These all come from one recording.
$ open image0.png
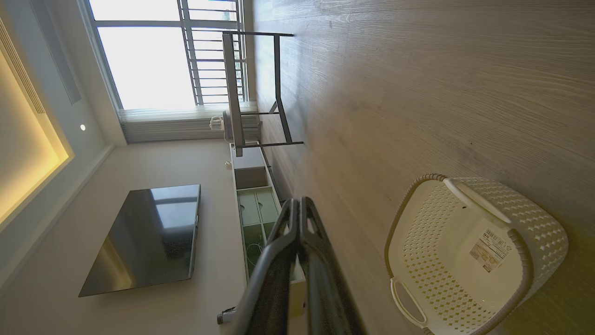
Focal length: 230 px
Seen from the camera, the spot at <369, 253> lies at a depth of 0.90 metres.
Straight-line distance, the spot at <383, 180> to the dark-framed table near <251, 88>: 3.17 metres.
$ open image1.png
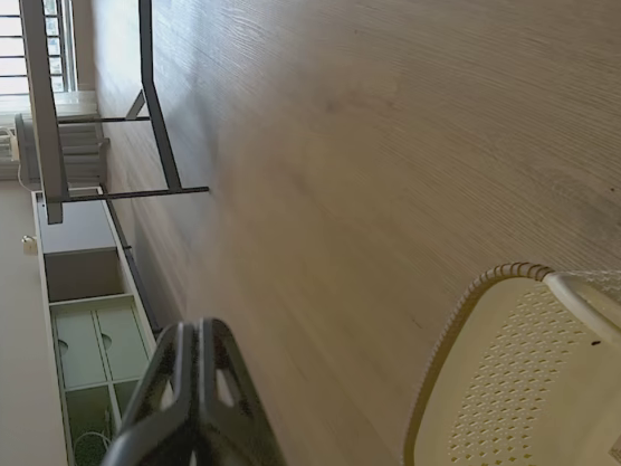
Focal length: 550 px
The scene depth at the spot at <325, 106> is 0.96 metres.
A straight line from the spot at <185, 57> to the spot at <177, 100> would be 0.18 metres long.
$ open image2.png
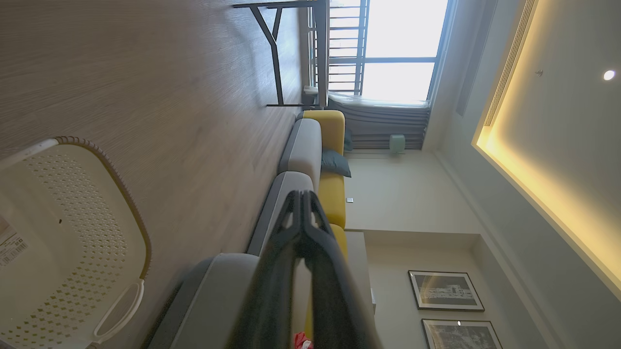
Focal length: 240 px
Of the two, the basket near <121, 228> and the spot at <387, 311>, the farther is the spot at <387, 311>.
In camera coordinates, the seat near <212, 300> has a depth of 0.65 metres.
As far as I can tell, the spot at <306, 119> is 2.88 metres from the camera.
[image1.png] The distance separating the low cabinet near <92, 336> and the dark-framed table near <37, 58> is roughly 0.93 metres.
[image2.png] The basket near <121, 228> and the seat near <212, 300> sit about 0.35 metres from each other.
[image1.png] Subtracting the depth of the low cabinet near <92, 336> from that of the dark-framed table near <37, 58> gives -0.50 metres.
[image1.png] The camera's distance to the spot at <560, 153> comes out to 0.57 metres.
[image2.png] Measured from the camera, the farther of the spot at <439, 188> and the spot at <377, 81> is the spot at <377, 81>.
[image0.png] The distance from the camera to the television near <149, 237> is 1.88 metres.
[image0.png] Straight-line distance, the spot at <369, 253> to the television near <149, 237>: 1.82 metres.
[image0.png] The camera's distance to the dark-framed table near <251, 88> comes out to 3.52 metres.
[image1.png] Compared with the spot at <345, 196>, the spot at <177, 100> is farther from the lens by 0.89 metres.
